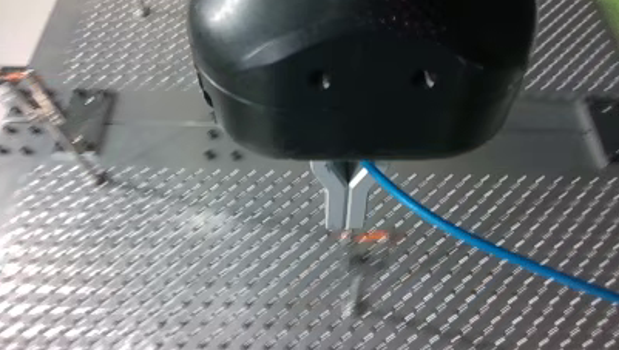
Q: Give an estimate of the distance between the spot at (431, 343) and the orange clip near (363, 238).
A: 0.119 m
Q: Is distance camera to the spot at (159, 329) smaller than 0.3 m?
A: no
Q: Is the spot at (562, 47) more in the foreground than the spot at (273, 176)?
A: no
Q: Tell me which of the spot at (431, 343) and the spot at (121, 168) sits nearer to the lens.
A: the spot at (431, 343)
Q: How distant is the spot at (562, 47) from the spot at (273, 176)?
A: 0.429 m
